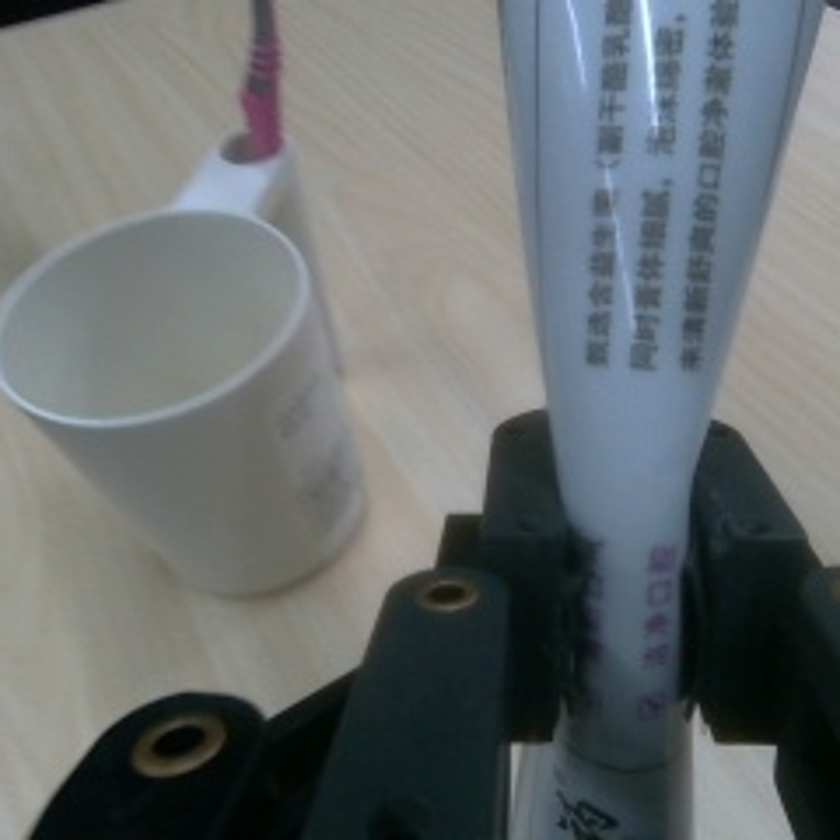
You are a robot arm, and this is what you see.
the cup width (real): 7 centimeters
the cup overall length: 11 centimeters
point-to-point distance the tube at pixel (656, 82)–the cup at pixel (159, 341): 21 centimeters
